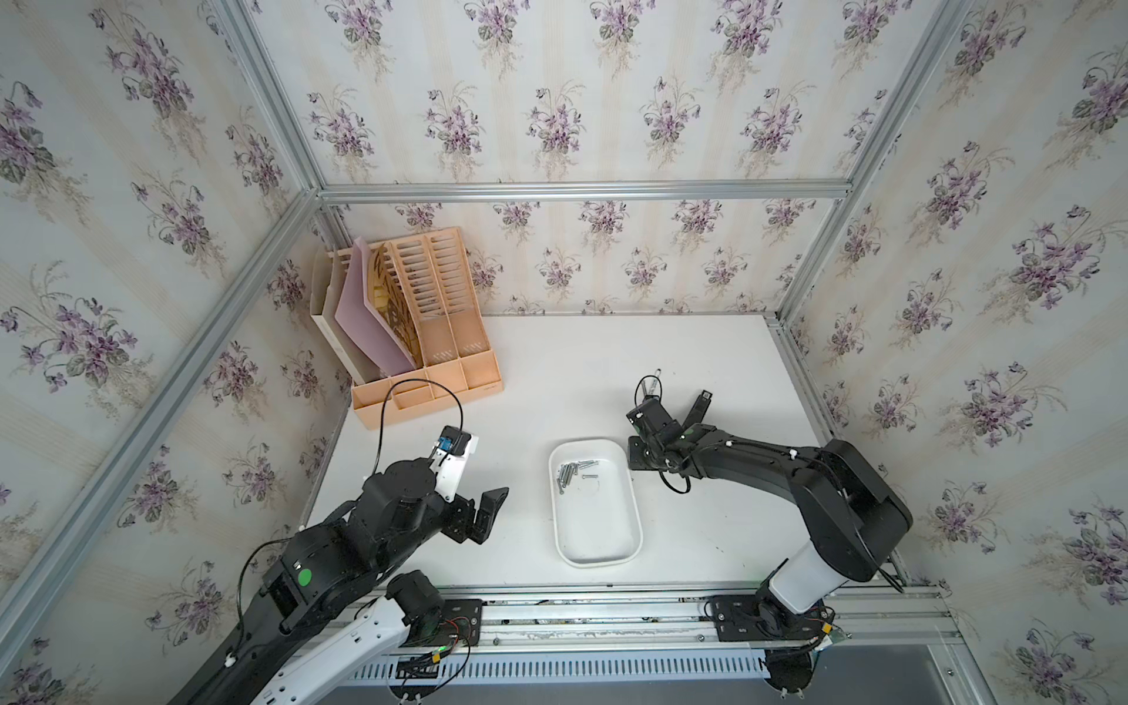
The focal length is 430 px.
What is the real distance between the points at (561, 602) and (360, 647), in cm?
34.0
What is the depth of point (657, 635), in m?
0.739
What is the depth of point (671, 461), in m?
0.672
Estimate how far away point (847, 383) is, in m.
1.043
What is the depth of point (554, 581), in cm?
78.9
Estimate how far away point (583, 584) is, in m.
0.800
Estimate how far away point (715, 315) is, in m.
1.255
